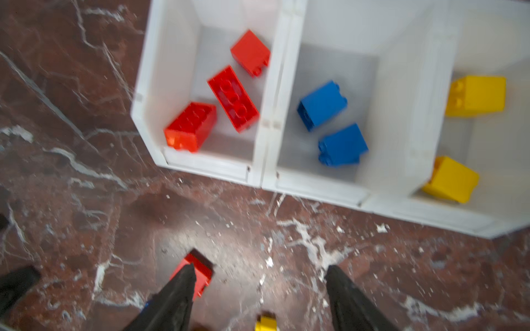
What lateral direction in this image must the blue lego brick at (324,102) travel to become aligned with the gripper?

left

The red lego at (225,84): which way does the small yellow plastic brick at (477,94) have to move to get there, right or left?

left

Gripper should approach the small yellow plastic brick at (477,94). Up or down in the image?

up

